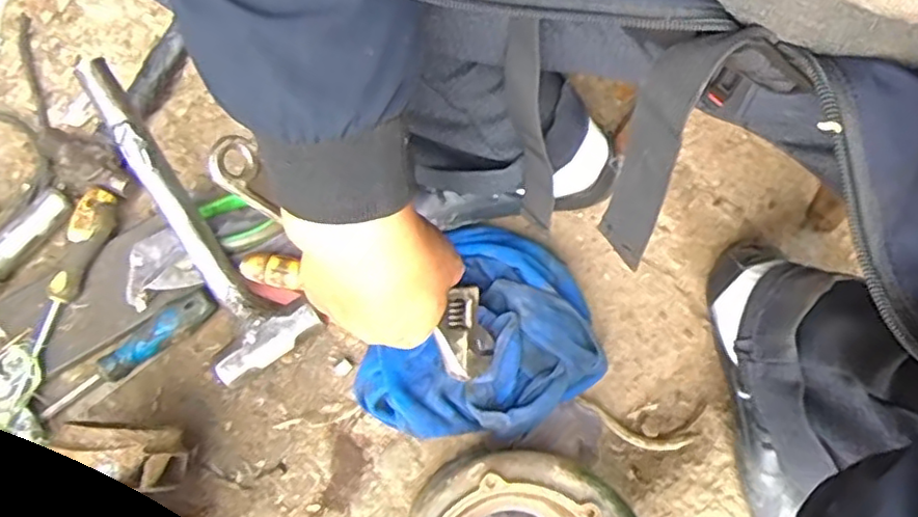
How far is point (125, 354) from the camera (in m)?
0.60
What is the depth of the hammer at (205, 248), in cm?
58.5
